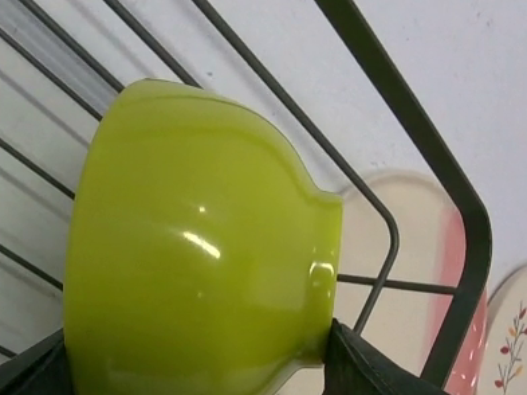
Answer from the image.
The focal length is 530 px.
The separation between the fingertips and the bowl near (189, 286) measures 0.04 m.
